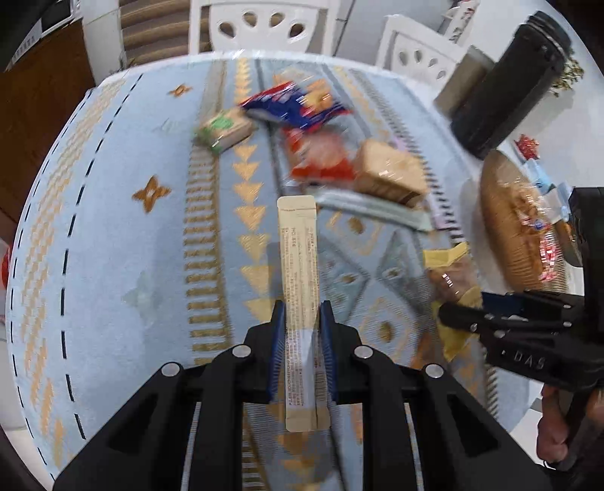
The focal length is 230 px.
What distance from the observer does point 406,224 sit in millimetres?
226

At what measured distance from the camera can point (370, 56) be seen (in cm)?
46.1

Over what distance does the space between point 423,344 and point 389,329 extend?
1.64 inches

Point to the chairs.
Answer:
(260, 27)

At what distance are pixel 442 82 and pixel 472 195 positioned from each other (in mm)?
595

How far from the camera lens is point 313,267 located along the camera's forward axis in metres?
0.131

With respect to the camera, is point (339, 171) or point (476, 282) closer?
point (476, 282)

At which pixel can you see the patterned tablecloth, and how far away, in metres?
(112, 246), 0.157 metres

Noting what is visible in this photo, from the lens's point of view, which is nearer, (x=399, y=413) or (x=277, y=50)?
(x=399, y=413)

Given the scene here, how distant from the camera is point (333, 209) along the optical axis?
0.705 ft

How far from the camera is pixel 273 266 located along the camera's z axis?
0.182 metres

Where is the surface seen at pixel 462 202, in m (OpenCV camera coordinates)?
(0.228, -0.068, 0.269)

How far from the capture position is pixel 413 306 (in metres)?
0.192

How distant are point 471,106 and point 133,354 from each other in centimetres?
59.4

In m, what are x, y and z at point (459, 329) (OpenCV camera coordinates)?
(0.116, 0.059, 0.136)

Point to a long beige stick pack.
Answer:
(299, 272)

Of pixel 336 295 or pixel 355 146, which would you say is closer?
pixel 336 295

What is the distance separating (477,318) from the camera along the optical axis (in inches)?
4.69

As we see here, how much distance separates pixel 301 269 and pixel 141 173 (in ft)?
0.648

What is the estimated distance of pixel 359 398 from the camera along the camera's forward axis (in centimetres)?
6.4
